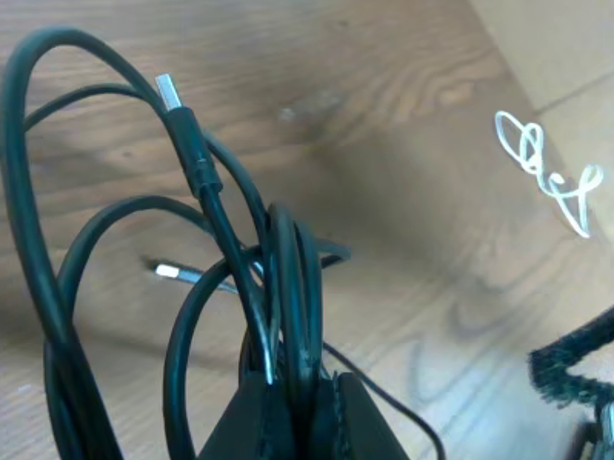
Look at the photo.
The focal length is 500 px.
Say the depth of point <120, 253>. (in mm) Tell me briefly. Looks like 292mm.
Guess how far point <493, 140> is from the lens. (in mm) Tell me briefly. It's 675mm away.
What's the camera's distance to point <14, 8> (mm)? Tell me briefly. 305mm or so.
Depth reading at point <580, 228> (mm)? Tell me briefly. It's 749mm away.
Which is nearer to us in this shot, point <13, 400> or point <351, 303>? Tell me briefly. Pretty sure it's point <13, 400>.
For the log: distance between point <68, 220> and point <493, 140> (mm)? Tell me briefly. roughly 565mm
Let me know the depth of point <68, 220>. (in mm) Tell me briefly. Approximately 279mm.
Give me the direct distance from point <14, 8> to point <13, 400>. (in mm) Tell me briefly. 234mm or so.
